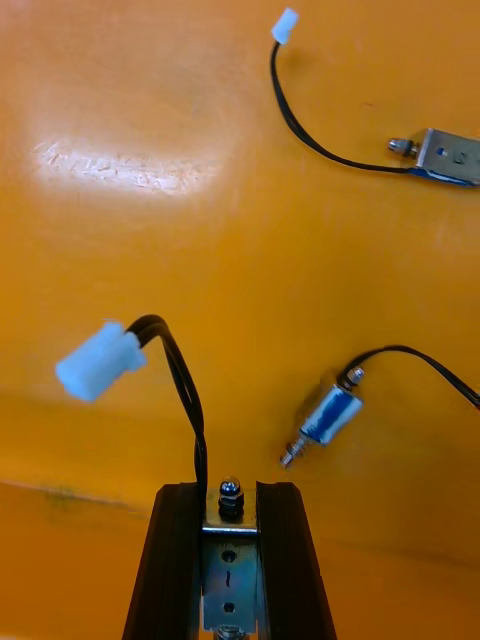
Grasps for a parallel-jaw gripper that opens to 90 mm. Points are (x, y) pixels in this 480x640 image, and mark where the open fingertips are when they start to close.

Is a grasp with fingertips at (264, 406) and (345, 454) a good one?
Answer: Yes

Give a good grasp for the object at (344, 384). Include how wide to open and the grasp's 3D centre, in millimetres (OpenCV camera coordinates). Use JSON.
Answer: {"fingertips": [[283, 394], [352, 435]], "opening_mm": 38, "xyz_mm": [40, 48, 178]}

